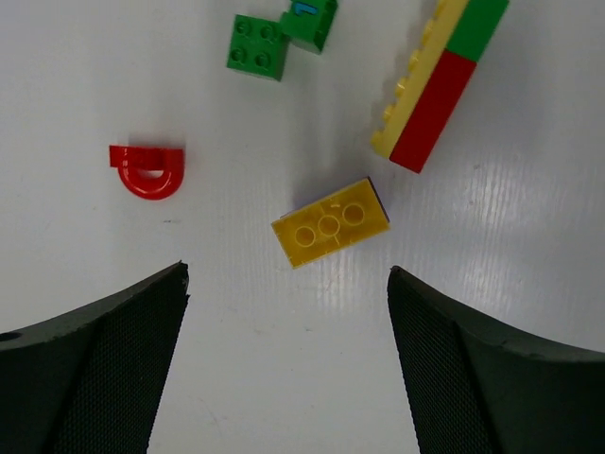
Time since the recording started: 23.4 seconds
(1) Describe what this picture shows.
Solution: Several red, green and yellow toy building bricks lie on a pale surface, with two black gripper fingers reaching in from the bottom.
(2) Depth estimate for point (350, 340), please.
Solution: About 10.7 in from the camera.
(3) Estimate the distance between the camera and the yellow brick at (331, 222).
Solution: 8.4 in.
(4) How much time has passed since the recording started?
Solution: 23.4 seconds have passed since the recording started.
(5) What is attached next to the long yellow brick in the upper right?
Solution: A red brick and a green brick
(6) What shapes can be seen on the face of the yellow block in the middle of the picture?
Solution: Three round circles in a row
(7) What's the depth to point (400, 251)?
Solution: The depth is 9.9 in.
